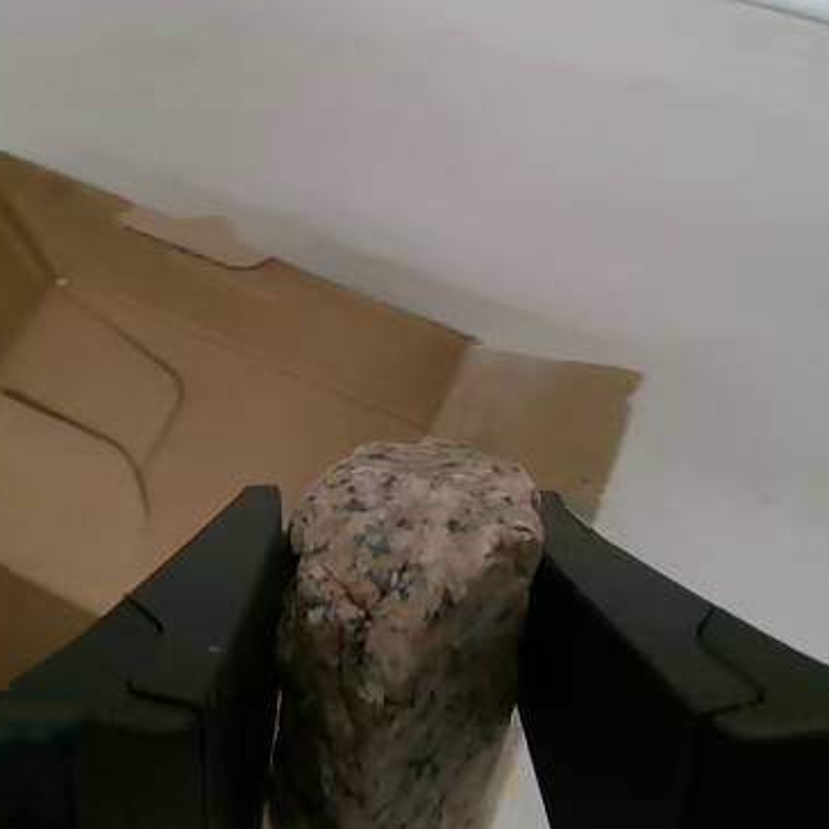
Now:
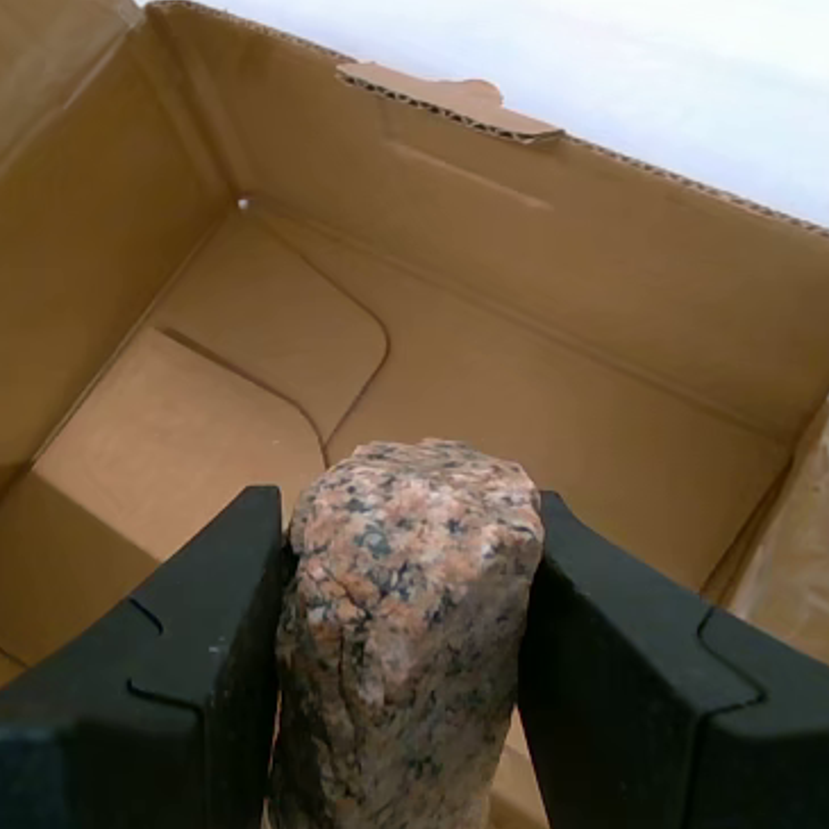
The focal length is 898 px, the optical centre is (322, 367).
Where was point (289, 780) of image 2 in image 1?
on the gripper
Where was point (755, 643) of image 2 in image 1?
on the gripper
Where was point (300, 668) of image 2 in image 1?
on the gripper
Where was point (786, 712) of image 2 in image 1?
on the gripper
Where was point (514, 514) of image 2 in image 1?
on the gripper
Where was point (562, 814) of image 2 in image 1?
on the gripper
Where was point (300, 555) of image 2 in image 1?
on the gripper
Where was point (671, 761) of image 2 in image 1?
on the gripper
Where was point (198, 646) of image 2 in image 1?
on the gripper
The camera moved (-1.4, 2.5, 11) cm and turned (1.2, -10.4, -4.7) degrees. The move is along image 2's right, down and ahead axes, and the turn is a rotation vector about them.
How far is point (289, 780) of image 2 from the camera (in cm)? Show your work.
Same point in image 1: it moves with the camera, so can't triangulate
Depth by eye ≈ 9.0 cm
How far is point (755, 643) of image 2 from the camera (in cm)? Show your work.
Same point in image 1: it moves with the camera, so can't triangulate
Depth by eye ≈ 6.9 cm
